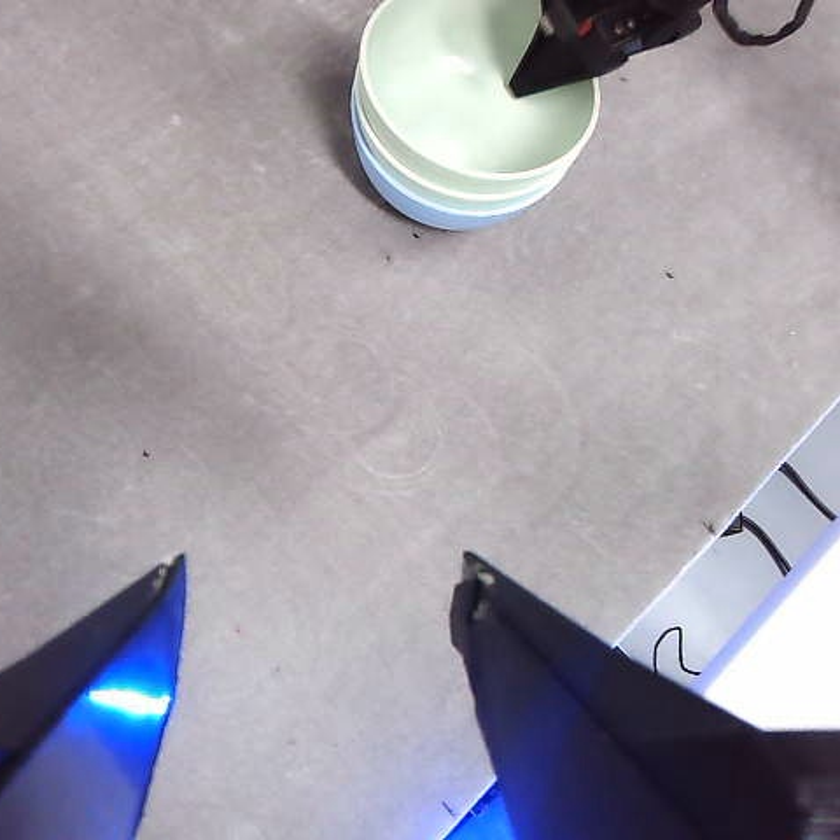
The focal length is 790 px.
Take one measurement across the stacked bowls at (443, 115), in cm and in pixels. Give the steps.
Physical size ~ 13.9 cm
Opposite edges: (350, 115), (599, 115)
Size in pixels = 599 - 350 = 249 px
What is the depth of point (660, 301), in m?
0.512
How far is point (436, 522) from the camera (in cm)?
45.6
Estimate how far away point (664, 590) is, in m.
0.457
